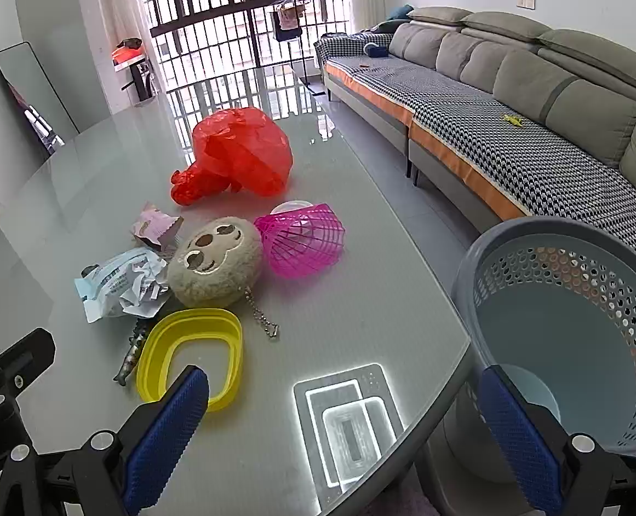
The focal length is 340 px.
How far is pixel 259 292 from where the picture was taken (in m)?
0.248

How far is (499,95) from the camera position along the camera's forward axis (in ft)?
4.489

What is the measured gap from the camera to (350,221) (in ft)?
0.970

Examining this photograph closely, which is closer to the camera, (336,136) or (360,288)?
(360,288)

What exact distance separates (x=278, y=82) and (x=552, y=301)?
75.0 centimetres

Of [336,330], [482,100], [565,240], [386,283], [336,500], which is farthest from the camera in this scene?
[482,100]

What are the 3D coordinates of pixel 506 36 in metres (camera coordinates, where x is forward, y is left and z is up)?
(1.407, -1.040, 1.319)

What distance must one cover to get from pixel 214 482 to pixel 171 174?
0.405 metres

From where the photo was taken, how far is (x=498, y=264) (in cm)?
31.2

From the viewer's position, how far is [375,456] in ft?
0.500

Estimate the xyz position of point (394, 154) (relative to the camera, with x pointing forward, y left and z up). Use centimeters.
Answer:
(196.9, -46.0, 64.2)

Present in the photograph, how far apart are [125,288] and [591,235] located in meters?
0.454

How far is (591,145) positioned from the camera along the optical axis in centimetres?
96.1

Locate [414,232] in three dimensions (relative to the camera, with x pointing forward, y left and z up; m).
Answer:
(1.409, -0.412, 0.112)

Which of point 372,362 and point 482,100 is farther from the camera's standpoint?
point 482,100

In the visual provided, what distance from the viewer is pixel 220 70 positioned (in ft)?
11.133

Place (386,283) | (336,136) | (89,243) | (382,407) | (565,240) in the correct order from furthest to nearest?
(336,136) → (89,243) → (565,240) → (386,283) → (382,407)

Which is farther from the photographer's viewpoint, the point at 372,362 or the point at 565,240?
the point at 565,240

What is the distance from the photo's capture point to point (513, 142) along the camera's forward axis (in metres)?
1.003

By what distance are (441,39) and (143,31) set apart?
114.72 inches

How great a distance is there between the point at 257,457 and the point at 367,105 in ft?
6.593

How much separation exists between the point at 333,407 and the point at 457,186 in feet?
3.876

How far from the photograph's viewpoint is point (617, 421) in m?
0.230
